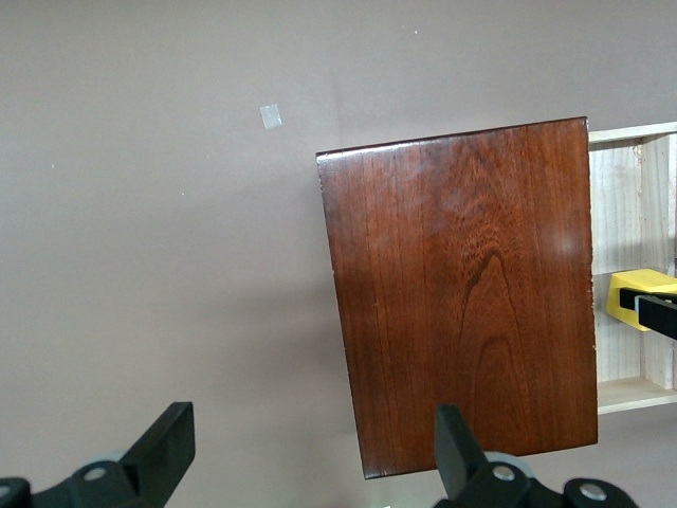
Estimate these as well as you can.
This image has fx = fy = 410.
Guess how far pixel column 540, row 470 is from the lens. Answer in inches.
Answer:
27
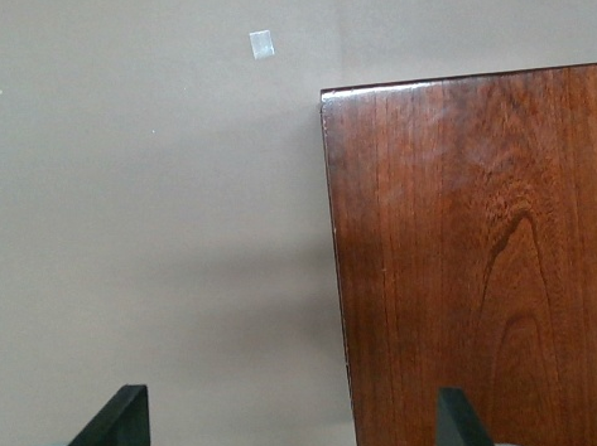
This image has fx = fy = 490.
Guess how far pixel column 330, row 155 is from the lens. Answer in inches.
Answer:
15
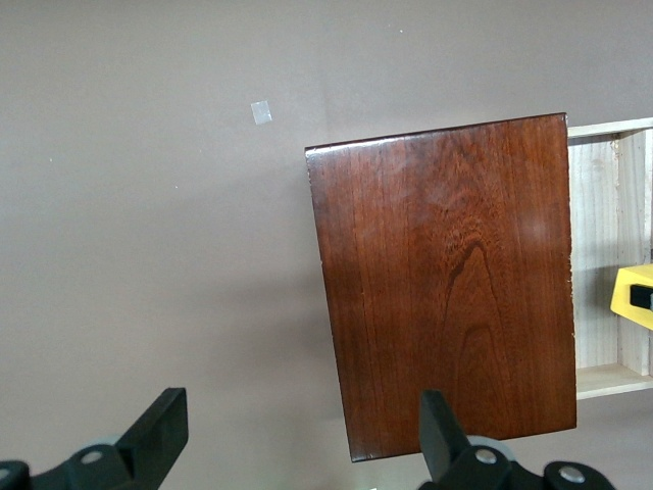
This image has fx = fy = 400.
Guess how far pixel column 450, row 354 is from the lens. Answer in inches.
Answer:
16
